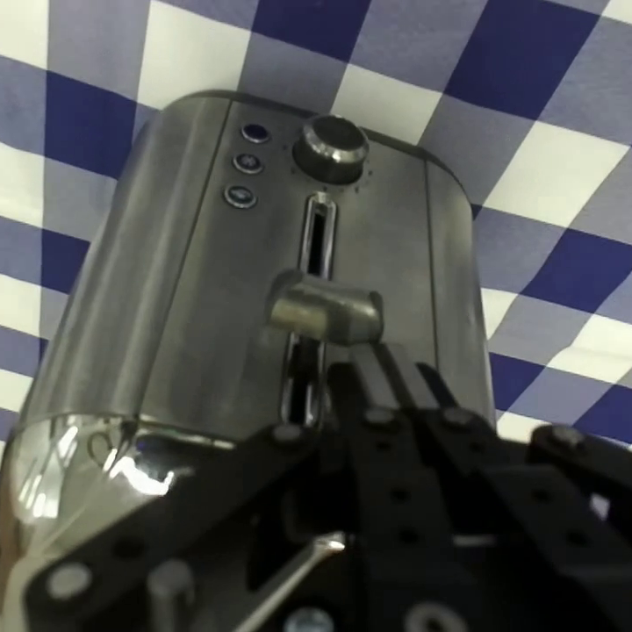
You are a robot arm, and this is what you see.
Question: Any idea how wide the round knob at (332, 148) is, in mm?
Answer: About 24 mm, judging by the image.

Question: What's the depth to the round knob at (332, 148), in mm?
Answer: Roughly 220 mm from the viewpoint.

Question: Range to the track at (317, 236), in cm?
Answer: It's about 20.9 cm away.

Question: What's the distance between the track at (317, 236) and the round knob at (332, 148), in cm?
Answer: My estimate is 3.4 cm.

